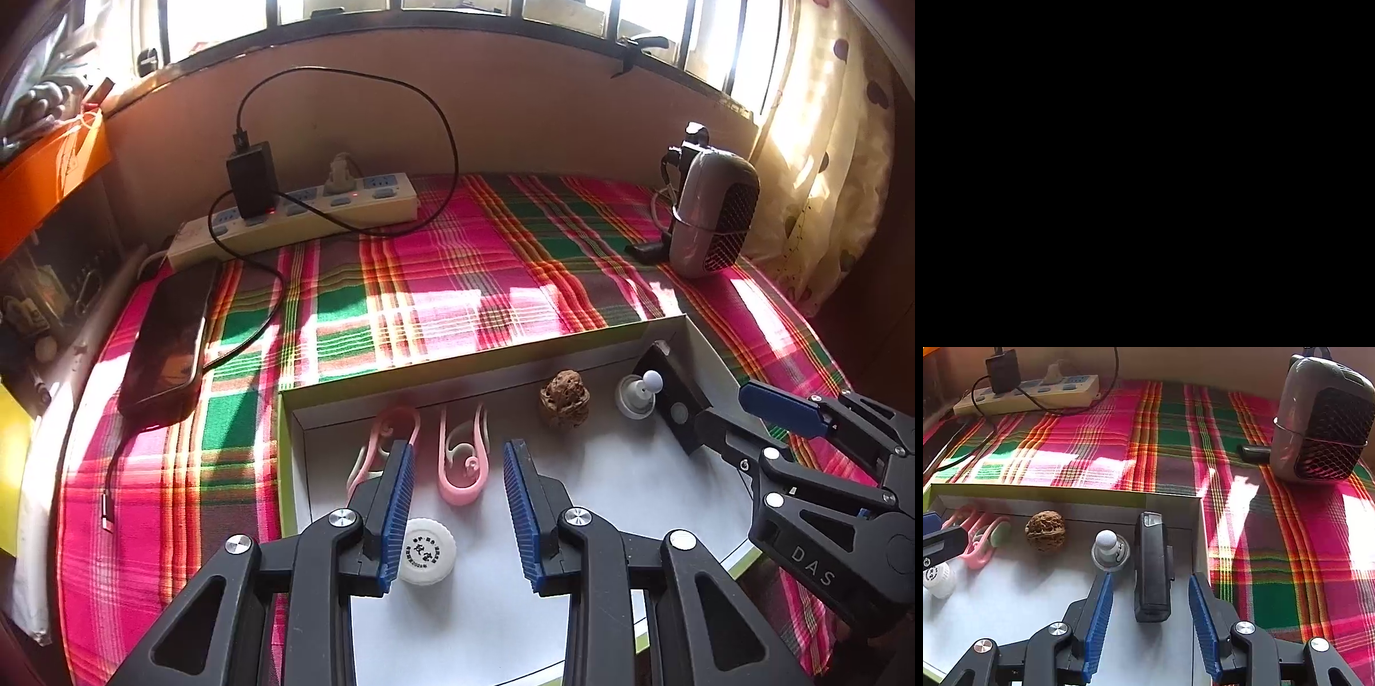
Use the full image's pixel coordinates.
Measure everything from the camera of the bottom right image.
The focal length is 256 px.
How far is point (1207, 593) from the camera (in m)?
0.098
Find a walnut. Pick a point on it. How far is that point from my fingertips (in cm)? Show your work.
Where the fingertips would meet: pixel (1150, 586), depth ~ 12.9 cm
Walnut: pixel (1045, 532), depth ~ 15.7 cm
Ahead = object depth - fingertip depth = 15.7 - 12.9 = 2.8 cm
Right of the fingertips ~ -6.8 cm
Down from the fingertips ~ -2.6 cm
Total distance = sqrt(ahead**2 + right**2 + down**2) = sqrt(2.8**2 + (-6.8)**2 + (-2.6)**2) = 7.8 cm
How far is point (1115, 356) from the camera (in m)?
0.377
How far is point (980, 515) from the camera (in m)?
0.176
